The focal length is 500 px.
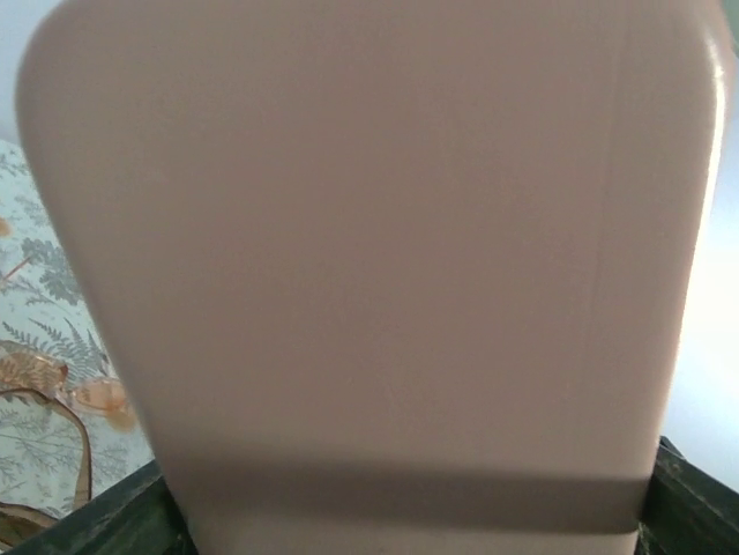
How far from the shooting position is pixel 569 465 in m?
0.071

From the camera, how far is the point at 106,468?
487mm

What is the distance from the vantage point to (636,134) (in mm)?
54

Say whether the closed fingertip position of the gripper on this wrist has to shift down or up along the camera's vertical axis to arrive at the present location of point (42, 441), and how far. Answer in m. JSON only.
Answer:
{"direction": "down", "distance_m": 0.107}

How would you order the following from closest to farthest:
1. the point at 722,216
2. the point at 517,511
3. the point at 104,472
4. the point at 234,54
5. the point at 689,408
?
the point at 234,54, the point at 517,511, the point at 104,472, the point at 722,216, the point at 689,408

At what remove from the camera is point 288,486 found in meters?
0.075

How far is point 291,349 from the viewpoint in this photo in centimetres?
6.6

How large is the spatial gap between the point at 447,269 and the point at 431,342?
0.010 m

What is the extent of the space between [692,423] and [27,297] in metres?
0.894

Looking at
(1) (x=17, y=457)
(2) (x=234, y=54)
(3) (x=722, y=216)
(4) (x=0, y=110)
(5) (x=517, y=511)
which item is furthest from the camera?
(3) (x=722, y=216)

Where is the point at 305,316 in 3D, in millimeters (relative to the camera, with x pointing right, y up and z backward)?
(-8, -5, -64)

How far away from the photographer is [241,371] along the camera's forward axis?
6.7 centimetres

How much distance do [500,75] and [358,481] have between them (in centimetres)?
5.8

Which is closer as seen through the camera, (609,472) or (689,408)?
(609,472)

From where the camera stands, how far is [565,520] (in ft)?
0.245

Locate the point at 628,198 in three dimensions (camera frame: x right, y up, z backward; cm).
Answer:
(3.0, 0.9, -5.6)

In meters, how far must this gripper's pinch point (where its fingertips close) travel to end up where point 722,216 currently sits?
0.769

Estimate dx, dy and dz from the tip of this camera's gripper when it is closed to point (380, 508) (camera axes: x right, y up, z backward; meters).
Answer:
(-0.007, -0.001, 0.019)

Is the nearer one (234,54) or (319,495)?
(234,54)

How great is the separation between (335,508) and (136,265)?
0.045 meters

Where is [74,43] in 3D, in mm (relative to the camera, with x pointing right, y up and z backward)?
(-31, 25, -54)

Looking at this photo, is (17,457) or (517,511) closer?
(517,511)

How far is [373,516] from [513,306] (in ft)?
0.131

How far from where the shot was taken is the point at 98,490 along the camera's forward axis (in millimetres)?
464

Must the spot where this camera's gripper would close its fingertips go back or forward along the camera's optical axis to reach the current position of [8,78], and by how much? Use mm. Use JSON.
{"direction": "forward", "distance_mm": 494}

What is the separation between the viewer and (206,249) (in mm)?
61
